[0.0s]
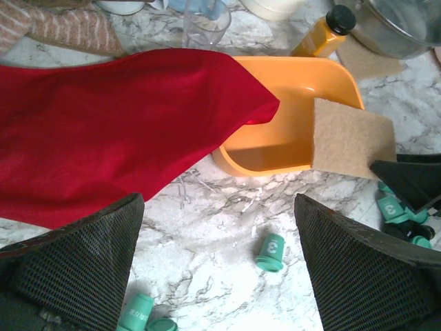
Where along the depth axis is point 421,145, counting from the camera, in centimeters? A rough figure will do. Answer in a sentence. That's 52 centimeters.
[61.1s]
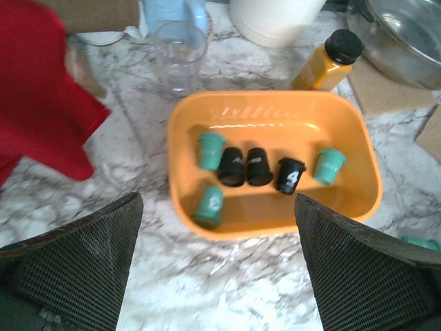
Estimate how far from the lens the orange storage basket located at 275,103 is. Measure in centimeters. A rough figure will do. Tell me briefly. Looks like 34 centimeters.
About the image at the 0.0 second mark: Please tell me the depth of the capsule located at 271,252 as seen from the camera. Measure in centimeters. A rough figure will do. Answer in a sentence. It's about 34 centimeters away.
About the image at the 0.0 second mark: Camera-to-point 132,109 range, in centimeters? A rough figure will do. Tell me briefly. Depth: 32 centimeters.
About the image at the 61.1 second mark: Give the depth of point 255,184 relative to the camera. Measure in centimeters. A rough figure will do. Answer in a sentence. Its depth is about 33 centimeters.
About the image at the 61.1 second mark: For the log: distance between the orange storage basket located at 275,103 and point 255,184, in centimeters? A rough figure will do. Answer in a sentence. My estimate is 10 centimeters.
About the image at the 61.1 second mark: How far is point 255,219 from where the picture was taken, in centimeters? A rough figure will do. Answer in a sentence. I'd estimate 34 centimeters.
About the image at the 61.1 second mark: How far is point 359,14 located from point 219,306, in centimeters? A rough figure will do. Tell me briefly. Around 45 centimeters.
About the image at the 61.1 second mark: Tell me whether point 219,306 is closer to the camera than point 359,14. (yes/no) yes
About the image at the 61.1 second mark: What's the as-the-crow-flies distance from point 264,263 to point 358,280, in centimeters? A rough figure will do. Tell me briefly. About 26 centimeters.
